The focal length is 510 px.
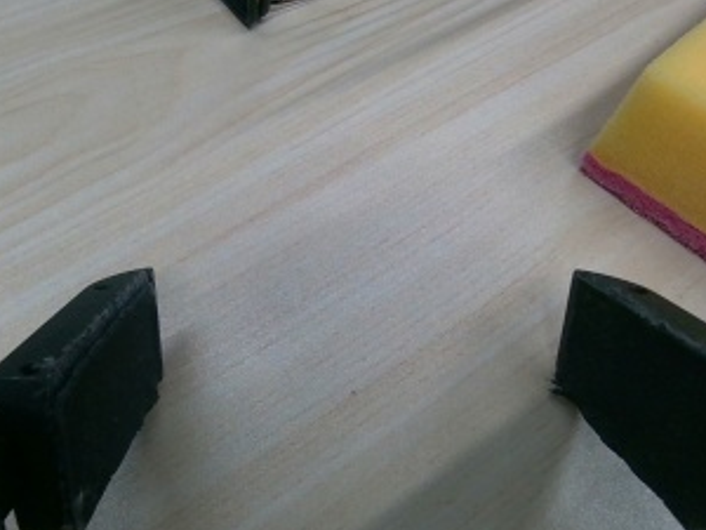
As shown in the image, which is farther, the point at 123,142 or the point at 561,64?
the point at 561,64

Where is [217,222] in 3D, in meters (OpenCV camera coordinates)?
(-0.032, -0.010, 0.119)

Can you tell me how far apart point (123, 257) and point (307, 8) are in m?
0.10

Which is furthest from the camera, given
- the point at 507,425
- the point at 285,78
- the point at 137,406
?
the point at 285,78

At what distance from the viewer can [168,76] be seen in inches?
5.54

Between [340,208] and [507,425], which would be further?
[340,208]

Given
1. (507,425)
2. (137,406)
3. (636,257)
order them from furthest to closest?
(636,257) > (507,425) > (137,406)

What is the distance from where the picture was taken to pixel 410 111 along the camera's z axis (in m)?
0.14

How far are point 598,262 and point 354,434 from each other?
0.224 feet

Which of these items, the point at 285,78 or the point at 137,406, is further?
the point at 285,78

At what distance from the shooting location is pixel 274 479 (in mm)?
94

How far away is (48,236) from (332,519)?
0.09 meters

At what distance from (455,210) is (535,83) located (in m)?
0.05

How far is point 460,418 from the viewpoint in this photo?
102mm

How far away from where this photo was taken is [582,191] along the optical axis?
0.13 meters

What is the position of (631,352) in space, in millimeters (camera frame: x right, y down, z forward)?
(41, 13, 78)

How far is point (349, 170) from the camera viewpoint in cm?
12.9

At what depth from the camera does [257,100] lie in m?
0.14

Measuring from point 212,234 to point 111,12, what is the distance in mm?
90

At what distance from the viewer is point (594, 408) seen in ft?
0.29

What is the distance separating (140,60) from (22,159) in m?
0.04

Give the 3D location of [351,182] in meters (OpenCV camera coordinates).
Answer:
(-0.001, -0.020, 0.127)

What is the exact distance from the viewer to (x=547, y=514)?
0.10 m
